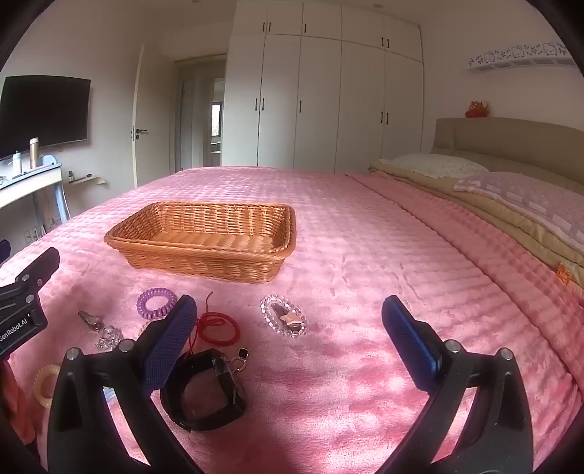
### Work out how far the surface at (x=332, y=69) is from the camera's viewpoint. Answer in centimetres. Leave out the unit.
172.1

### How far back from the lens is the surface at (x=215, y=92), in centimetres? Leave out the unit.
354.0

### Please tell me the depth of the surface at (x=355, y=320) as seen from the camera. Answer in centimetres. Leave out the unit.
23.5

